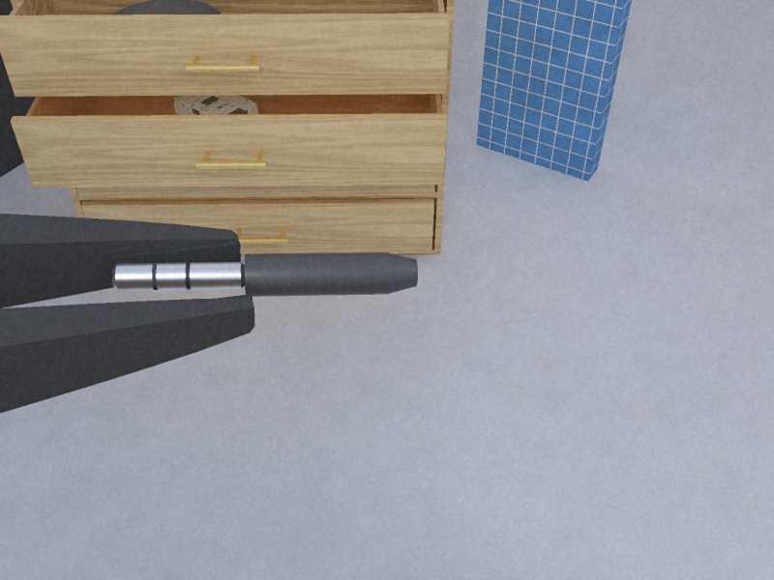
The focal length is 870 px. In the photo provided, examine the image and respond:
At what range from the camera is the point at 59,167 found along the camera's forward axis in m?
1.314

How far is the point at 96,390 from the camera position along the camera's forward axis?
4.641 ft

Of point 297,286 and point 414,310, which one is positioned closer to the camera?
point 297,286

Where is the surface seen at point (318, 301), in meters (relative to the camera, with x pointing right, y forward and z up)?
(-0.123, 1.567, -0.020)

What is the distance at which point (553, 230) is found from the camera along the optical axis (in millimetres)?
1713

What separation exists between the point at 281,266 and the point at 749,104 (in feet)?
6.877

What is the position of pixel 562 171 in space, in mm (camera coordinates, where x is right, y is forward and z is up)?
(373, 1846, 252)

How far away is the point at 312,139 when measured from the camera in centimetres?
128.5

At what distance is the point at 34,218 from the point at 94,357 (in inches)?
1.63

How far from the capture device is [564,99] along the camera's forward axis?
1.738 metres

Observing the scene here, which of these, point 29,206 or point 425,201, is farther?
point 29,206

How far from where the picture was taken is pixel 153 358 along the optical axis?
0.188 metres

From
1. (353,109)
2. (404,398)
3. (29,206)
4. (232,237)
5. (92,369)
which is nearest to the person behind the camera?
(92,369)

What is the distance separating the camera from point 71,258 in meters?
0.200

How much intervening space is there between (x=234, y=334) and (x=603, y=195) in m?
1.684

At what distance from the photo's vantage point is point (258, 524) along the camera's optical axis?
1.234 meters

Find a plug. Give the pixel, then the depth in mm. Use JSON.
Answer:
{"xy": [278, 275], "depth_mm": 201}

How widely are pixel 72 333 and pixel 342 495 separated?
1.131m
